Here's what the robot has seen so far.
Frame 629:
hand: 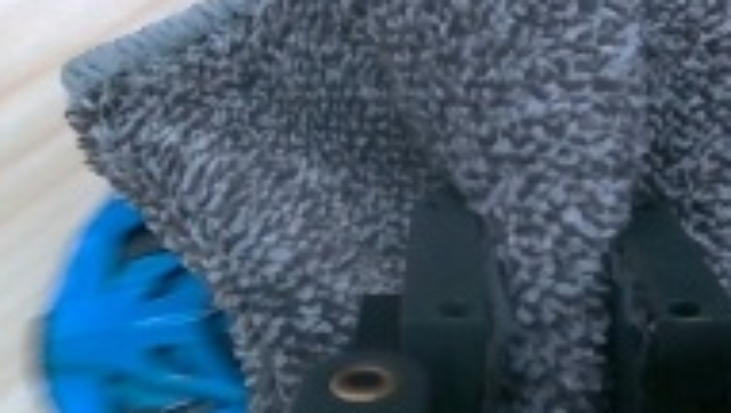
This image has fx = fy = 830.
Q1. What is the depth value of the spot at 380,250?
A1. About 10.1 centimeters

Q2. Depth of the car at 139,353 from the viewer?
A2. About 14.5 centimeters

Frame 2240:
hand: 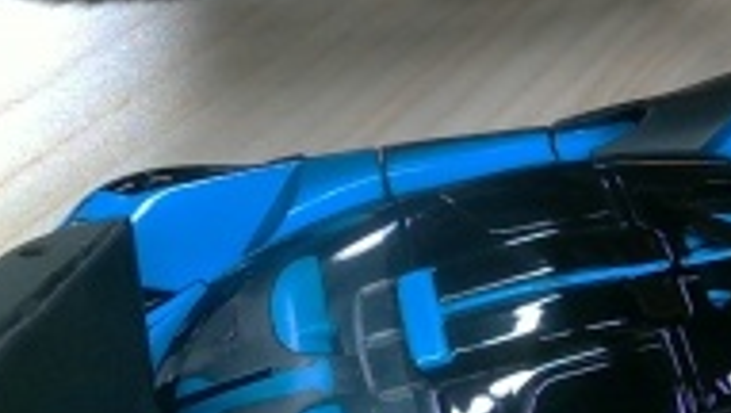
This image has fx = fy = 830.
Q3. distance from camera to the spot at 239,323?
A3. About 10.3 centimeters

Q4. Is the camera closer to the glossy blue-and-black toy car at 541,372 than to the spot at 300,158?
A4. Yes

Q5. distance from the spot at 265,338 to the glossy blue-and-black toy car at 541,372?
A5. About 3.4 centimeters

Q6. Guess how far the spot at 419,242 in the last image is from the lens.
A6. About 10.0 centimeters

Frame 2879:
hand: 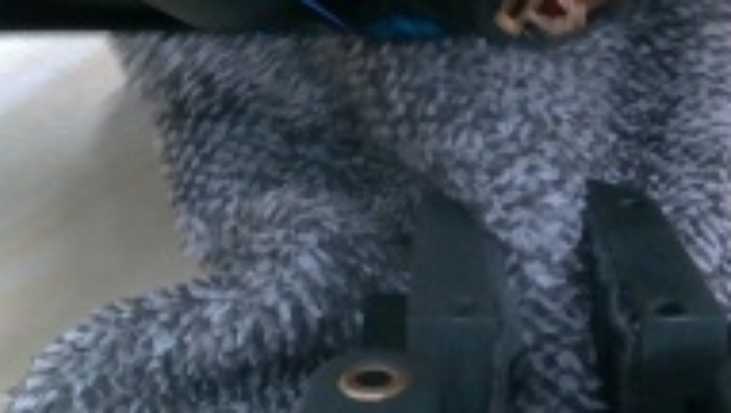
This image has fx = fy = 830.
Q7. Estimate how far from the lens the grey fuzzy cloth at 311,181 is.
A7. About 10.6 centimeters

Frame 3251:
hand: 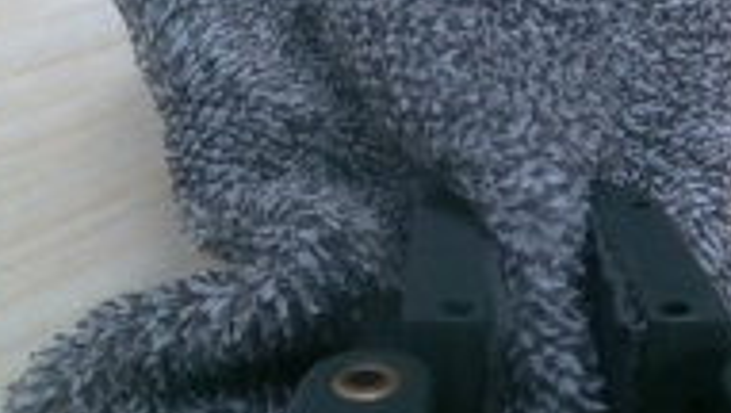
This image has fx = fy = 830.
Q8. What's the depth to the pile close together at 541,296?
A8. About 8.8 centimeters

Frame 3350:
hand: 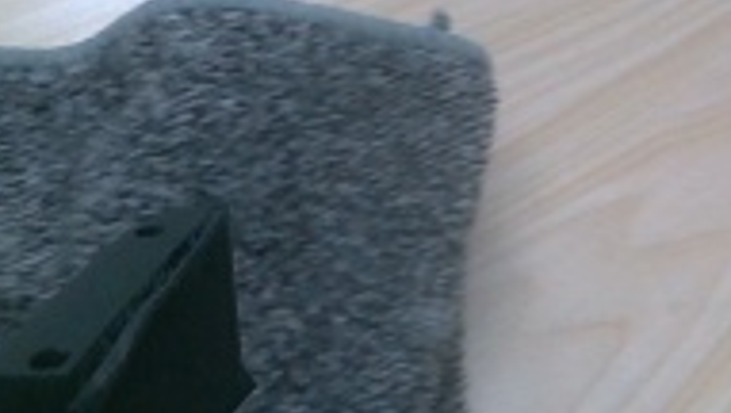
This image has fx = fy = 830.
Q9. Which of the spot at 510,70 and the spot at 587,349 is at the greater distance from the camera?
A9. The spot at 510,70

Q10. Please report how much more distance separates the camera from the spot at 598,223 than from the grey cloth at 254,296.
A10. About 4.3 centimeters

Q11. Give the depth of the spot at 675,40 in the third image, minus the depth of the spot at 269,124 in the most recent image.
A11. -5.4 centimeters

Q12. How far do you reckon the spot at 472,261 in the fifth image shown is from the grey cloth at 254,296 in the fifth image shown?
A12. About 5.6 centimeters

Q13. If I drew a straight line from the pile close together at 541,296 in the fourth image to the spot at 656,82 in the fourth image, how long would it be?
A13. About 4.2 centimeters

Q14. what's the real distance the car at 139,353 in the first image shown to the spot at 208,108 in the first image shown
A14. About 5.9 centimeters

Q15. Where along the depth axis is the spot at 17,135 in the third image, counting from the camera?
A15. About 15.9 centimeters

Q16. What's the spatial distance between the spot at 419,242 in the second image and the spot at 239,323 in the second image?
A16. About 2.4 centimeters

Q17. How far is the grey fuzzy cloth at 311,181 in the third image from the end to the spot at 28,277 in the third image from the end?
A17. About 6.6 centimeters

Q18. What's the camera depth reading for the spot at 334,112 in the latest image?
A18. About 16.0 centimeters

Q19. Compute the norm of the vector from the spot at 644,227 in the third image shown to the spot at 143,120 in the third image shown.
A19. About 10.8 centimeters

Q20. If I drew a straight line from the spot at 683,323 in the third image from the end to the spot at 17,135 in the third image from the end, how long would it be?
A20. About 12.9 centimeters

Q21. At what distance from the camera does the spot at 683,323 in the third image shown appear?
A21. About 7.1 centimeters

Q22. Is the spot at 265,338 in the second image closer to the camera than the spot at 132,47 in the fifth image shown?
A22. Yes

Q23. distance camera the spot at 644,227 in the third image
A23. About 8.7 centimeters

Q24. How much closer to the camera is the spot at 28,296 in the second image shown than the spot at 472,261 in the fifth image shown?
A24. 11.8 centimeters

